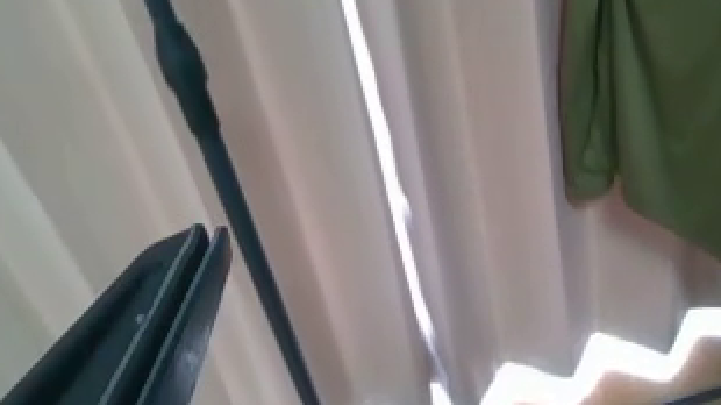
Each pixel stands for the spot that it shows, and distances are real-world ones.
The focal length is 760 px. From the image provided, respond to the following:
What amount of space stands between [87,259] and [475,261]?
507mm

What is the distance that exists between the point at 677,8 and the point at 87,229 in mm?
698

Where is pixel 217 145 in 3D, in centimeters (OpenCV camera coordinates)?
(-12.4, -4.7, 68.0)

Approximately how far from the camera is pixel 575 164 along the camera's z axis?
36.90 inches

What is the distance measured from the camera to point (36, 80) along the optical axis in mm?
826

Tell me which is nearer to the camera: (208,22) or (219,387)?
(208,22)

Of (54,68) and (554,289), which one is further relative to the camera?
(554,289)

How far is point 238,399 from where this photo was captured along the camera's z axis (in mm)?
1168

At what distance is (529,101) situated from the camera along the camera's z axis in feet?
2.894

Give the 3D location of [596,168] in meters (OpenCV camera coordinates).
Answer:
(0.297, -0.042, 0.945)

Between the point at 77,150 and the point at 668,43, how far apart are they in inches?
25.34

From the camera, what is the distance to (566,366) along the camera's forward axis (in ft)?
3.900

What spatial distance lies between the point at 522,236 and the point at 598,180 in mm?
133

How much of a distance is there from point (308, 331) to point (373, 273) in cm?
16.2

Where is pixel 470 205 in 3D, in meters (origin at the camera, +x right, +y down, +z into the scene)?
(0.146, 0.006, 1.015)

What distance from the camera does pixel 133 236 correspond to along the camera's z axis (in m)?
0.968

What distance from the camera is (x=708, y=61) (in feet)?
2.385

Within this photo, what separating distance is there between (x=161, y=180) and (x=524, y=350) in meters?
0.628

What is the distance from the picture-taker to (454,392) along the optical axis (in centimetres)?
117.2

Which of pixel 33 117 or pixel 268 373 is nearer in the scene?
pixel 33 117

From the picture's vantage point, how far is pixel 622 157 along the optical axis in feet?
2.966
